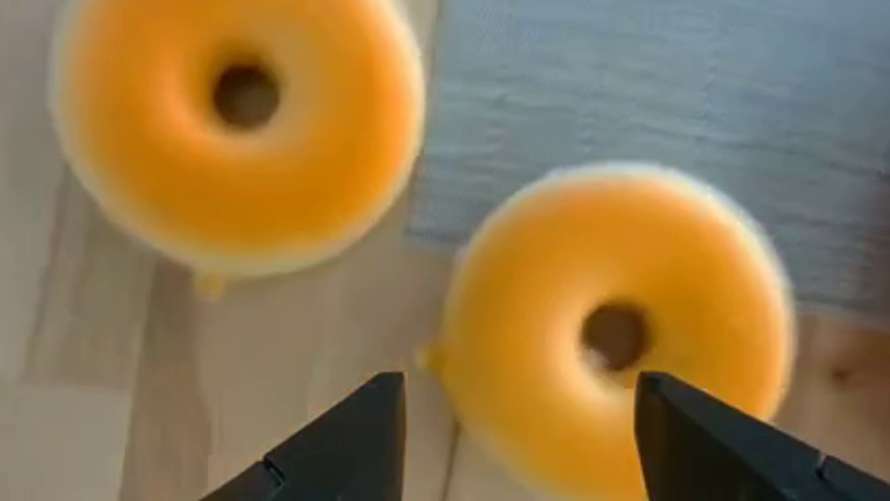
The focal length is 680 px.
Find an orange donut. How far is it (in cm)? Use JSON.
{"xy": [213, 3], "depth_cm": 14.1}
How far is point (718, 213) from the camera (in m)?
0.140
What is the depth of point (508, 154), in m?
0.174
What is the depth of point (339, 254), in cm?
17.0
